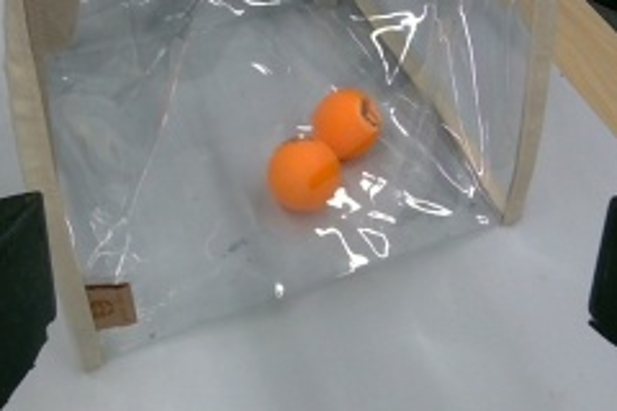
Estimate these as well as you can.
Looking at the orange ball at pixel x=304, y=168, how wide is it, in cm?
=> It's about 4.0 cm across.
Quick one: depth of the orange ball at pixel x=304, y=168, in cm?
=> Estimated at 30.2 cm.
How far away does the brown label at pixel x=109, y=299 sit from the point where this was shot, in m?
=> Approximately 0.232 m.
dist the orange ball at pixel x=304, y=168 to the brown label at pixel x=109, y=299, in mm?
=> Estimated: 124 mm.
